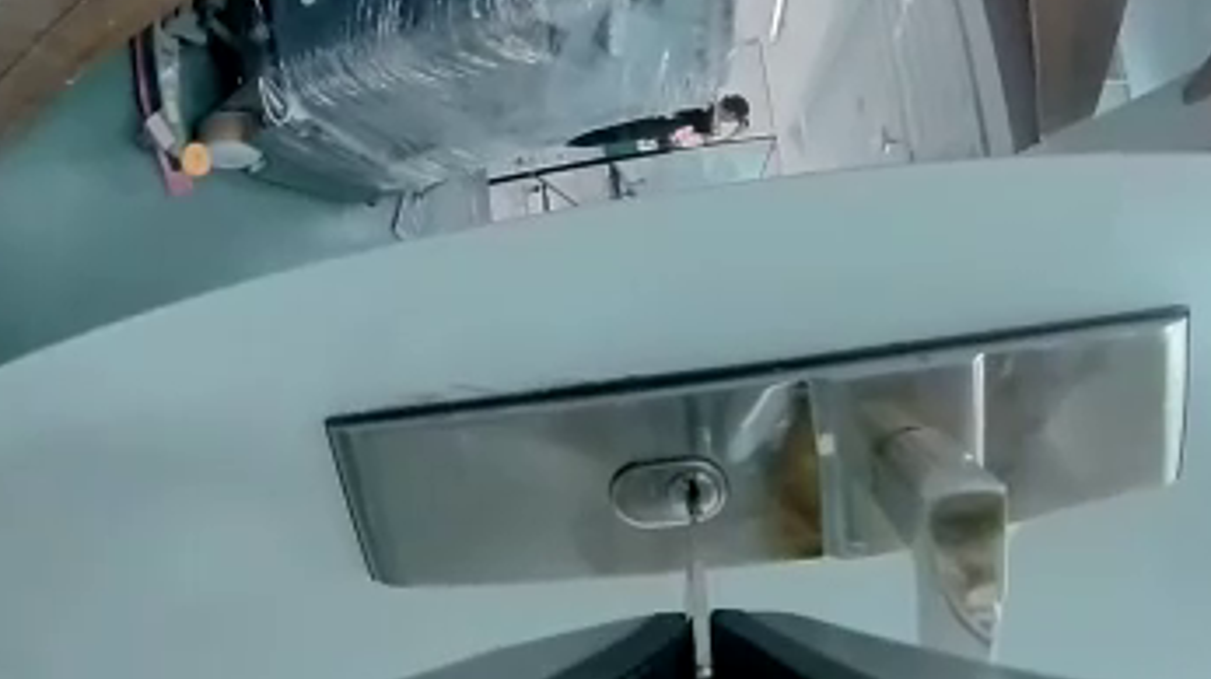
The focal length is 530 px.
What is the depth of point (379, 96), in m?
0.82
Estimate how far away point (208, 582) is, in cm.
18.8
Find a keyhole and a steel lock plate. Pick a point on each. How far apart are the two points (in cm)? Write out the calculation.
Keyhole: at (670, 495), depth ≈ 16.1 cm
Steel lock plate: at (491, 498), depth ≈ 16.9 cm
Difference across the image ≈ 6.0 cm
Depth difference = 16.9 − 16.1 = 0.8 cm
Distance = √(difference across the image² + depth difference²) = √(6.0² + 0.8²) = 6.1 cm
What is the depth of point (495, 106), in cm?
92.7
